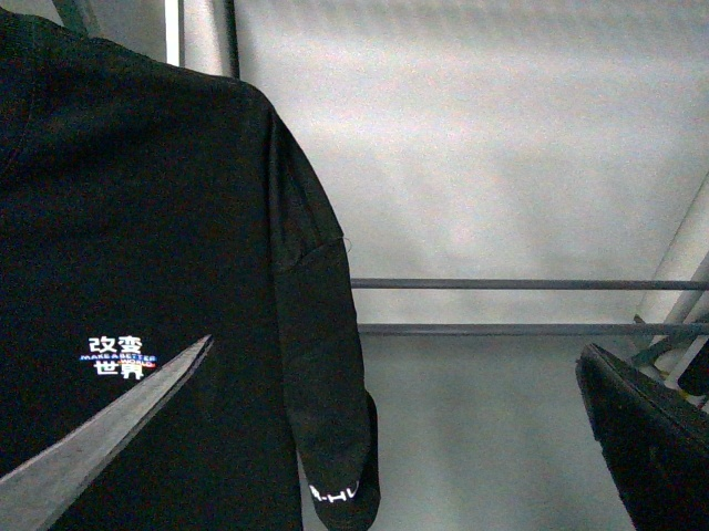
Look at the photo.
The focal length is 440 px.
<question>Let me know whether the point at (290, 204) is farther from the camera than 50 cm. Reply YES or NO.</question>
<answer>NO</answer>
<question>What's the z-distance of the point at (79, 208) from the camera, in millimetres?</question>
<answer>278 mm</answer>
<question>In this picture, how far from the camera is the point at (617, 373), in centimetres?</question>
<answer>8.6 cm</answer>
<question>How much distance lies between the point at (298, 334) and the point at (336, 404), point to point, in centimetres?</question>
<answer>8.0 cm</answer>
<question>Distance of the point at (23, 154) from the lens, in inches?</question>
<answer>9.8 in</answer>
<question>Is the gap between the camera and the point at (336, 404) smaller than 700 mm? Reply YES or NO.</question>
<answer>YES</answer>
